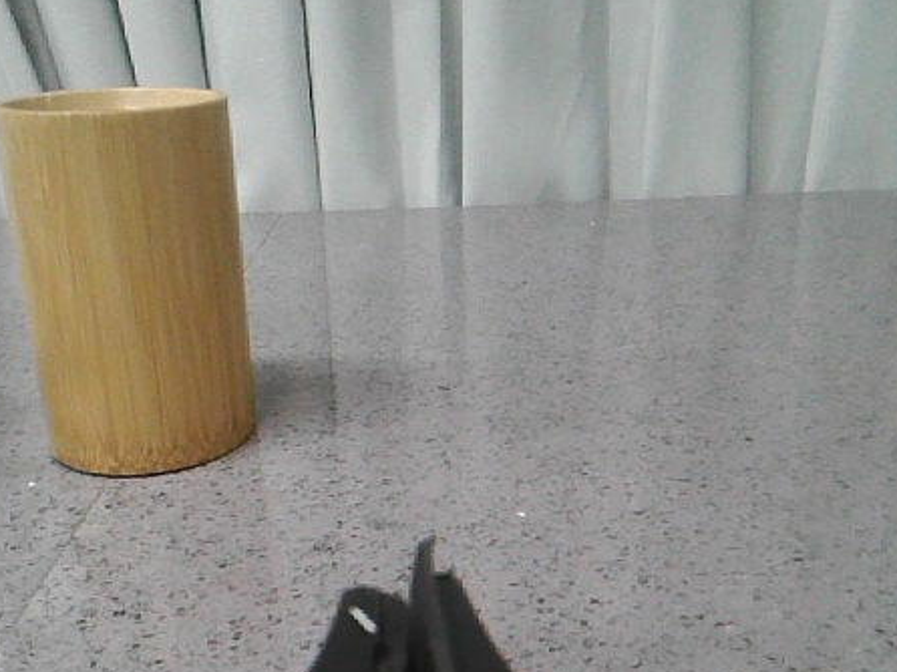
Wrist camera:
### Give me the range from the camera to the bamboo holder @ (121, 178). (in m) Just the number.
0.32

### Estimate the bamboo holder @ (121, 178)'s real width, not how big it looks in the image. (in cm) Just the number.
7

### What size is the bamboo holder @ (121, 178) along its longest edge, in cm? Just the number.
15

